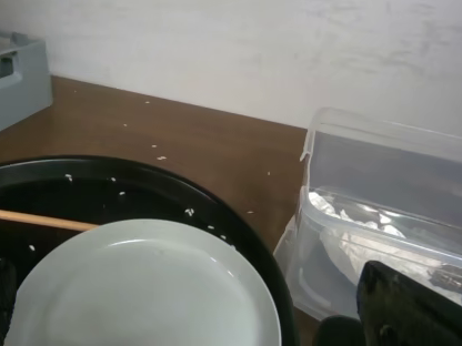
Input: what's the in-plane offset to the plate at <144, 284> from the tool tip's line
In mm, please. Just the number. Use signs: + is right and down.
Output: [-33, 151]
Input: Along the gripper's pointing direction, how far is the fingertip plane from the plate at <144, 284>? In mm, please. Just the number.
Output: 145
